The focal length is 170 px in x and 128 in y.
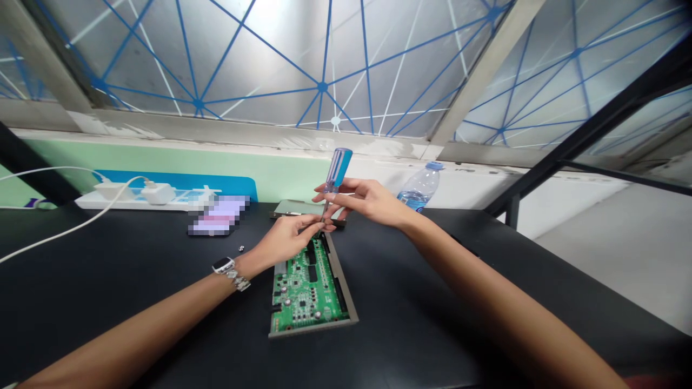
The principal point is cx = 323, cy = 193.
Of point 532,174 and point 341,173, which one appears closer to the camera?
point 341,173

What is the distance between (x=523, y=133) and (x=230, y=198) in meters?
0.910

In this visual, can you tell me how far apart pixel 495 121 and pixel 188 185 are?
880 millimetres

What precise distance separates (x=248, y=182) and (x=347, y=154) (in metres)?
0.324

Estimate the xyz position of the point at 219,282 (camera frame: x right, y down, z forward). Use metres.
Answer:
(-0.118, 0.135, 0.194)

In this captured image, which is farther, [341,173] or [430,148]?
[430,148]

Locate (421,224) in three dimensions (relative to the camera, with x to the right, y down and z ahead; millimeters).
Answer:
(121, 52, 212)

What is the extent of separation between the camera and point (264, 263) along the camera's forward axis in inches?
8.91

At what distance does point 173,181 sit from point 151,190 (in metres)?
0.085

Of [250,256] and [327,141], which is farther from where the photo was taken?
[327,141]

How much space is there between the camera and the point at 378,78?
364 mm

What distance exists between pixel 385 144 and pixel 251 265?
46.5 cm

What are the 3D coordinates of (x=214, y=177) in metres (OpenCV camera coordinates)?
(-0.269, -0.051, 0.422)

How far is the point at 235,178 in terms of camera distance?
428 mm

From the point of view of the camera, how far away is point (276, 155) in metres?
0.392

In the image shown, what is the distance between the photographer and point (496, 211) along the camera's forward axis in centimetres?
54.3

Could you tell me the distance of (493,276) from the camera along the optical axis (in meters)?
0.191

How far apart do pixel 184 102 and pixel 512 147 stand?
95.3cm

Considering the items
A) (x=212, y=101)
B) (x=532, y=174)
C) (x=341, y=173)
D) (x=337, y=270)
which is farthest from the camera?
(x=532, y=174)

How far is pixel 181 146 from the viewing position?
39.1 centimetres

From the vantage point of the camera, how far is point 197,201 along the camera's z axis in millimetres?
400

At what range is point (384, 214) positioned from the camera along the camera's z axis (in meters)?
0.207

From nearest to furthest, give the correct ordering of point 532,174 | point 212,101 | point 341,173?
point 341,173
point 212,101
point 532,174
